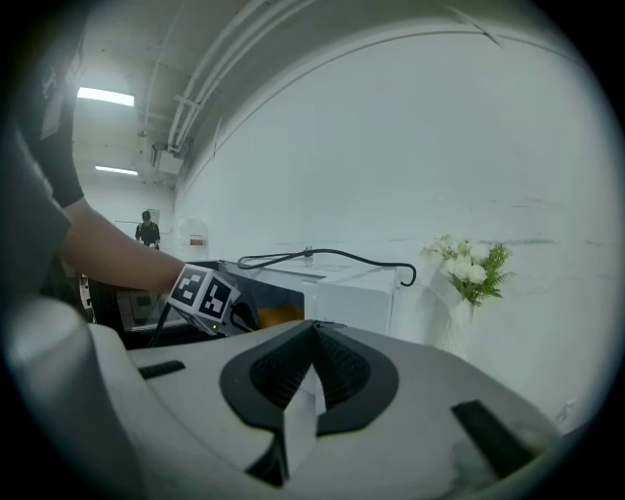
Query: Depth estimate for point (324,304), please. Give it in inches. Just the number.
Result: 6.6
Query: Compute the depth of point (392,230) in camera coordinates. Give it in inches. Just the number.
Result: 16.7
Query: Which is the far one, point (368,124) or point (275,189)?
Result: point (275,189)
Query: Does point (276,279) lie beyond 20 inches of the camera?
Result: No
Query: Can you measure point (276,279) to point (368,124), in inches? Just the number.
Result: 24.6
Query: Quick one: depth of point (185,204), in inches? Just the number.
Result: 88.4
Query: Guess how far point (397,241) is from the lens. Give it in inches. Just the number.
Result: 16.3
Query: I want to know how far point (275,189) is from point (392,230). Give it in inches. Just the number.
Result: 23.2
